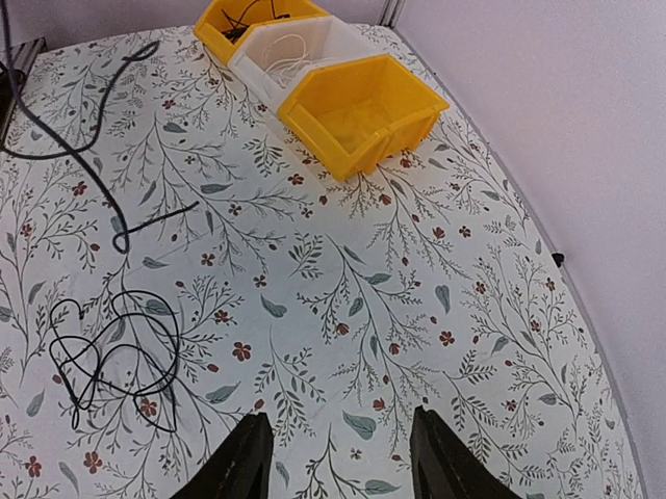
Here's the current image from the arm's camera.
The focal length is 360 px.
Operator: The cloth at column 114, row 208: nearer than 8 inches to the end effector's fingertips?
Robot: No
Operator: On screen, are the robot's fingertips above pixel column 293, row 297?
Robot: No
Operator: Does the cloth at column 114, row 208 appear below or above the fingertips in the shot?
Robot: Above
